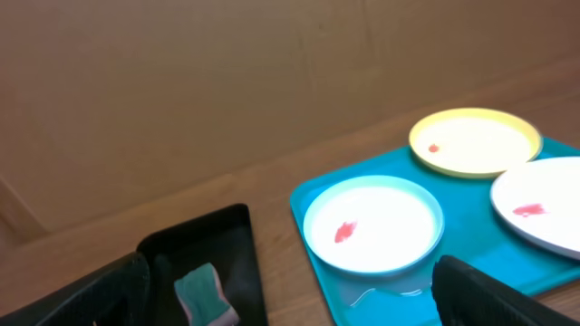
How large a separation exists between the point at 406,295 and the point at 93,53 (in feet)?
2.03

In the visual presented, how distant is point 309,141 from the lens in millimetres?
683

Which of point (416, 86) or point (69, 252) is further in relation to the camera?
point (416, 86)

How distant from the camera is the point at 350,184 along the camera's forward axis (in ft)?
1.58

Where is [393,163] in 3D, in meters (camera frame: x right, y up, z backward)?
(0.184, 0.001, -0.526)

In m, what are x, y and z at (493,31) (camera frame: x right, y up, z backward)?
(0.455, 0.298, -0.654)

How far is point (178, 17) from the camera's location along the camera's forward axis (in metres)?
0.52

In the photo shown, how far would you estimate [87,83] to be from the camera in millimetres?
536

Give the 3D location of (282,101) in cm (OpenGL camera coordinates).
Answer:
(-1.9, 13.2, -62.8)

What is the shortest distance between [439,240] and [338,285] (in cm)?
14.0

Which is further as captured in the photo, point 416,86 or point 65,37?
point 416,86

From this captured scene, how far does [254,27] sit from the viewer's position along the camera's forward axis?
0.55 meters

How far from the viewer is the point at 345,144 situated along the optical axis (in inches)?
24.99

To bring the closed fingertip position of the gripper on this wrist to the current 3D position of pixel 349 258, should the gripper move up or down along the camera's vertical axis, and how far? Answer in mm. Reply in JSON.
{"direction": "down", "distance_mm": 88}

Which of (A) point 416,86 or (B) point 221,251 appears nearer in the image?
(B) point 221,251

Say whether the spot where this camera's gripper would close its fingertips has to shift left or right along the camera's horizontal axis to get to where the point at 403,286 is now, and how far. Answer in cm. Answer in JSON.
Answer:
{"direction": "right", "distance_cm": 12.8}

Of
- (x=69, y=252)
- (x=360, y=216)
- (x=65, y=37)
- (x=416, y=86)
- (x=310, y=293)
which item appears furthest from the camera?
(x=416, y=86)

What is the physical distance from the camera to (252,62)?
58.0 centimetres

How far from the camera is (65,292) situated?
65mm

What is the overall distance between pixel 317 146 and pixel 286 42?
227 mm

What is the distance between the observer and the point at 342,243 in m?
0.40

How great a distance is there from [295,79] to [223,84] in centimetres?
14.8

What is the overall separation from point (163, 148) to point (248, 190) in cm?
20.7

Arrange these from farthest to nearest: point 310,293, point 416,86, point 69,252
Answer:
point 416,86
point 69,252
point 310,293

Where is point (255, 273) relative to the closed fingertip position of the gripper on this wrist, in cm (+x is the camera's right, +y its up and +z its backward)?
(-4.8, -11.6, -30.7)

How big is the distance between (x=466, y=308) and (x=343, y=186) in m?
0.40

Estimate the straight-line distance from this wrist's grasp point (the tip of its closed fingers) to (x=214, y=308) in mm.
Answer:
294
